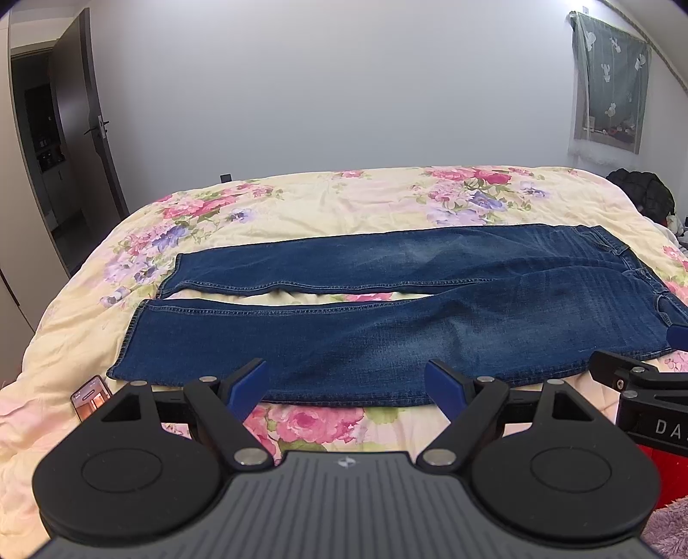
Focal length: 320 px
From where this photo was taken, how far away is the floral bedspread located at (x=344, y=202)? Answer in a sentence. The camera is 82.3 cm from the floral bedspread located at (x=344, y=202).
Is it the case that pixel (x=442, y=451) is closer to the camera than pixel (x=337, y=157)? yes
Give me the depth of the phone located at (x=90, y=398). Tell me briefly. Depth: 36.2 cm.
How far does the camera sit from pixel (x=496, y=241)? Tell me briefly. Depth: 61.6 cm.
